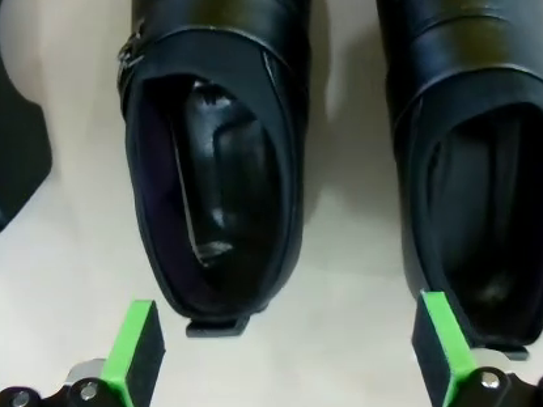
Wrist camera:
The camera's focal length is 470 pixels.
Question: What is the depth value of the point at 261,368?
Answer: 314 mm

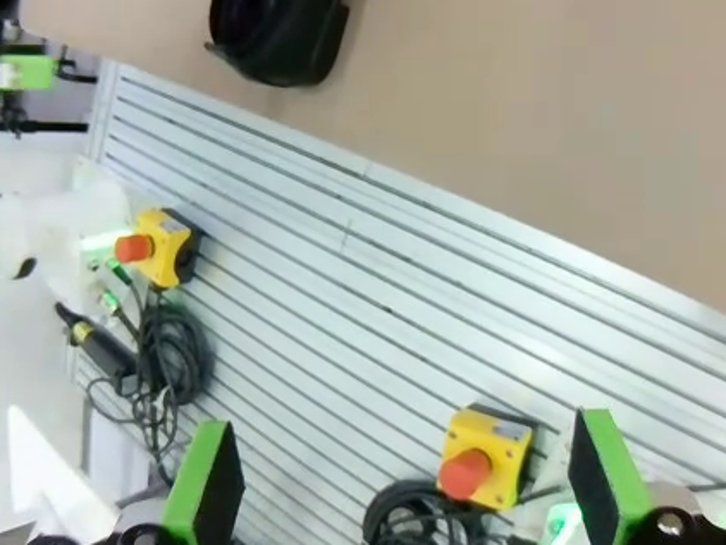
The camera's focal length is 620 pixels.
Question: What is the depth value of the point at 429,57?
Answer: 440 mm

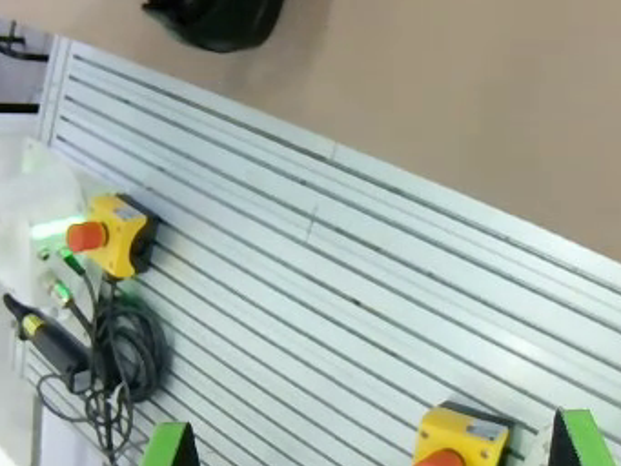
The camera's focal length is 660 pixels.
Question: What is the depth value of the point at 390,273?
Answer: 626 mm

